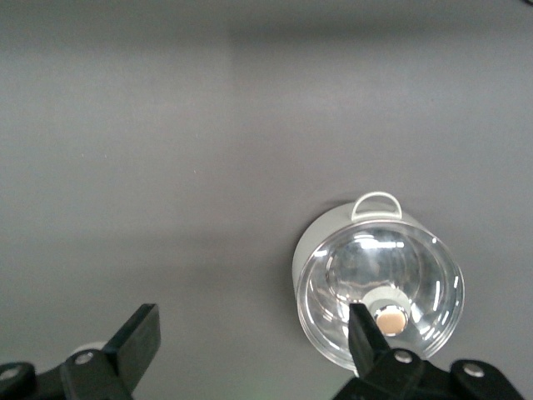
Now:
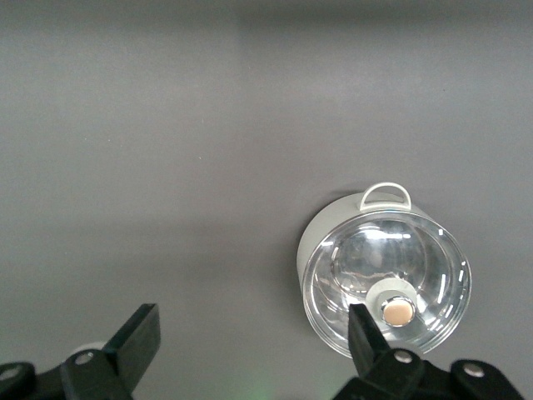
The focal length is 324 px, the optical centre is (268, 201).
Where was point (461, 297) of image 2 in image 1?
[457, 303]
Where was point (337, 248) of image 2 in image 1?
[332, 258]
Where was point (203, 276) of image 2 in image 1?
[200, 287]
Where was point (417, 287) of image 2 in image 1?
[413, 296]
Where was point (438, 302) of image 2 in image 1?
[433, 309]
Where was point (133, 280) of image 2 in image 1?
[131, 293]
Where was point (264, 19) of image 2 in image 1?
[254, 36]
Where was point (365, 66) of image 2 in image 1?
[354, 78]
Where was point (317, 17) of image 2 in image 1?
[306, 32]
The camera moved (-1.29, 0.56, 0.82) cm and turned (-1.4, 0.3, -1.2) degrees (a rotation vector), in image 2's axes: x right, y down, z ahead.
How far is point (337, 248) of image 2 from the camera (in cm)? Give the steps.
Match in image 1: (332, 258)
Lens distortion: small
Corrected for the turn = (332, 258) rotated by (1.4, -0.3, 1.2) degrees = (329, 251)
Disparity in x = 329 - 337 = -8 px, too small to triangulate
Depth ≈ 54.7 cm
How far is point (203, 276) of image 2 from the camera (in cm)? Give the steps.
Match in image 1: (200, 287)
Lens distortion: small
Corrected for the turn = (200, 287) rotated by (1.4, -0.3, 1.2) degrees = (197, 277)
Disparity in x = 197 - 203 = -6 px, too small to triangulate
Depth ≈ 61.0 cm
